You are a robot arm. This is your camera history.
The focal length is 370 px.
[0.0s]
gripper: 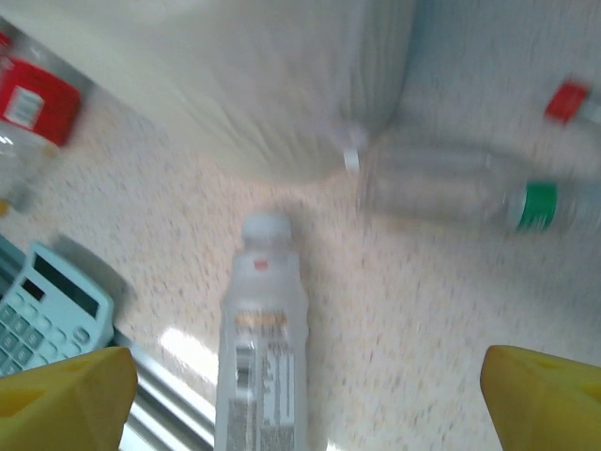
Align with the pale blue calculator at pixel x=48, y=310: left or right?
left

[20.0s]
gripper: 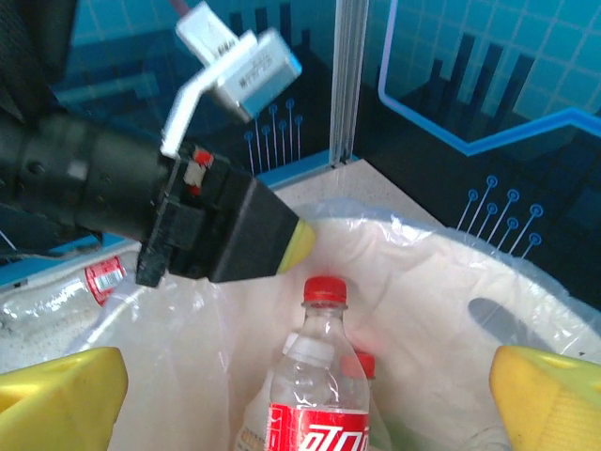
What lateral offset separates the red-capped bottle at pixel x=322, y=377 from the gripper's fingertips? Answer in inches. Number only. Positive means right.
0.4

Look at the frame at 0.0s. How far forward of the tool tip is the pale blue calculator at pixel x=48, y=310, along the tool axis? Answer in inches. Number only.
8.2

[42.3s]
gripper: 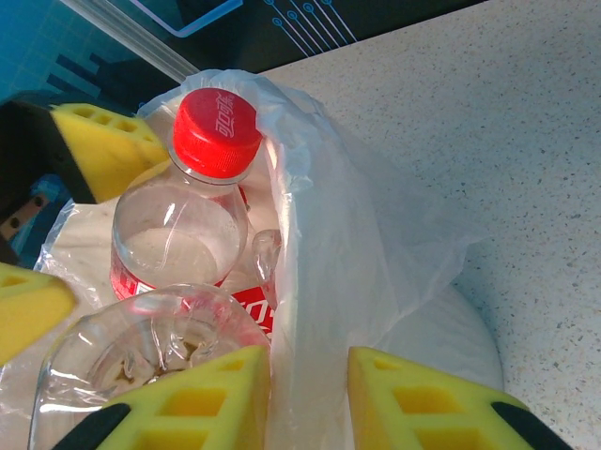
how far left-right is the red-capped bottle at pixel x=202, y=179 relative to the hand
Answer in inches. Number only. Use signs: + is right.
-1.5

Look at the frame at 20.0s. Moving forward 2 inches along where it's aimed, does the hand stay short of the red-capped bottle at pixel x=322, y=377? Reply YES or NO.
YES

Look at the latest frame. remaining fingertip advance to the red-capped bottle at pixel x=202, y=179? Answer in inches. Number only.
2.2

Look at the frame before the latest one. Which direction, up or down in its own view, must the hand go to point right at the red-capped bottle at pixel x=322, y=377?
down

